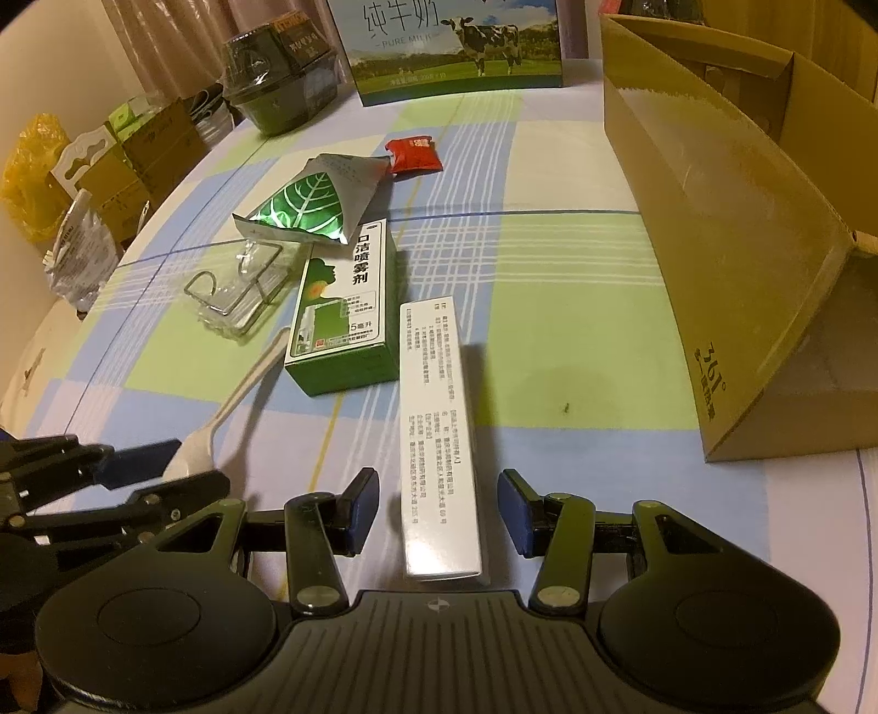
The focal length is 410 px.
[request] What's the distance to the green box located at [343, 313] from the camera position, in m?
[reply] 0.21 m
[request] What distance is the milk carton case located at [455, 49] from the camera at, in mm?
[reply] 383 mm
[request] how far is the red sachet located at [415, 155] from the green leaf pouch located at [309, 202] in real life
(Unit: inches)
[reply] 5 in
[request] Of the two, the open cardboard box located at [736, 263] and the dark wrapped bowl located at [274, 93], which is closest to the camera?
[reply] the open cardboard box
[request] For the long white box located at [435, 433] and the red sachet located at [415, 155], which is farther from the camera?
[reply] the red sachet
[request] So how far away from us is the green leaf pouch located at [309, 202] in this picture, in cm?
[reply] 24 cm
